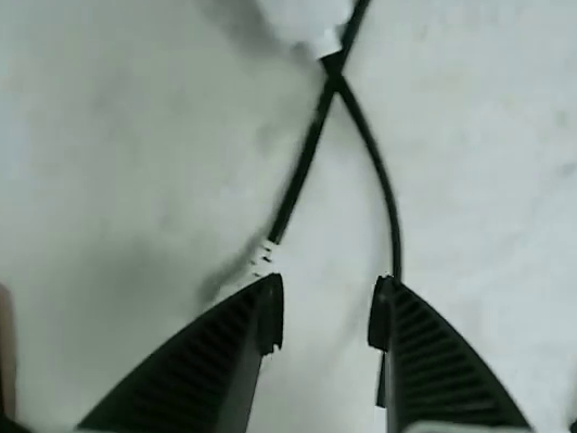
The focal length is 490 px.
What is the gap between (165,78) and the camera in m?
0.178

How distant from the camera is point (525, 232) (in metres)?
0.176

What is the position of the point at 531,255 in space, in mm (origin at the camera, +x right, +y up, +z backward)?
(90, -14, -177)

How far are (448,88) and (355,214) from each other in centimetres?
5.5

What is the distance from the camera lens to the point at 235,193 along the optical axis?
0.183 meters

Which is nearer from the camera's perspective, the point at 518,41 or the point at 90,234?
the point at 518,41

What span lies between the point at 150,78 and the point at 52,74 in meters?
0.035

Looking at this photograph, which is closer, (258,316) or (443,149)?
(258,316)

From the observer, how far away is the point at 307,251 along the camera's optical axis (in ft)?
0.604

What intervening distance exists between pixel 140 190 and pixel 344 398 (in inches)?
4.45

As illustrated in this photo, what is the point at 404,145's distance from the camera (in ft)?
0.573

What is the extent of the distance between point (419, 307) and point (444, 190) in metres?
0.073

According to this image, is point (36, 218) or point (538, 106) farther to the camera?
point (36, 218)

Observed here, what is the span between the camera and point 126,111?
18.1 centimetres

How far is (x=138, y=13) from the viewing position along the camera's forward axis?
176 millimetres

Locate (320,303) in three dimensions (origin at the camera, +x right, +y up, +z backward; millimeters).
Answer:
(12, -33, -187)

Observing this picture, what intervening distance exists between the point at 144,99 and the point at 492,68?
12.3cm

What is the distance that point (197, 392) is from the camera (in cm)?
9.0

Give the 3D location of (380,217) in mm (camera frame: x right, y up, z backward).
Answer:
(34, 0, -180)

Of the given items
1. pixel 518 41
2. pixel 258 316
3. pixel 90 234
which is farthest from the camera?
pixel 90 234

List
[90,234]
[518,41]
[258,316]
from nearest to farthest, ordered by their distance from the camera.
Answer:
[258,316] → [518,41] → [90,234]

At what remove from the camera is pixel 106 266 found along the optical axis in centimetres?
19.2
